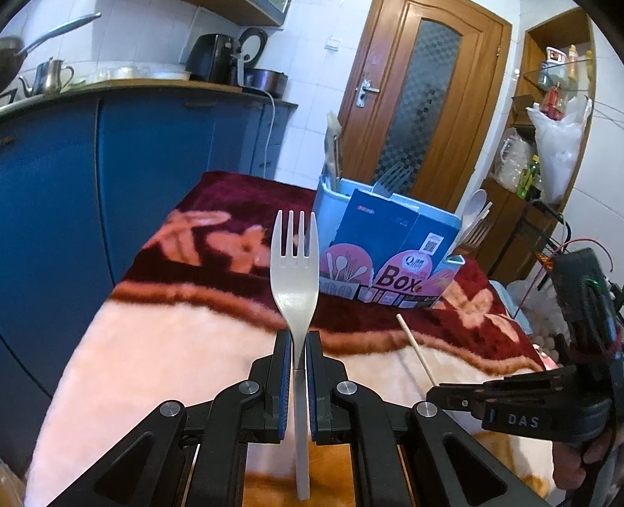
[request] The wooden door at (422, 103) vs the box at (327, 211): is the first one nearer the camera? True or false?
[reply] False.
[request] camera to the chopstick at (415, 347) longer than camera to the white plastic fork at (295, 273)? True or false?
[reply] True.
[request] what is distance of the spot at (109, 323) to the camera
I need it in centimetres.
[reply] Looks like 15.8 cm.
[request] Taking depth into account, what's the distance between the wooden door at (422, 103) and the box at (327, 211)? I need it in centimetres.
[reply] That's roughly 141.0 cm.
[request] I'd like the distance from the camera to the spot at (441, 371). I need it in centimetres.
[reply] Approximately 21.1 cm.
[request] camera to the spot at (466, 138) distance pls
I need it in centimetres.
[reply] Maybe 120.0 cm.
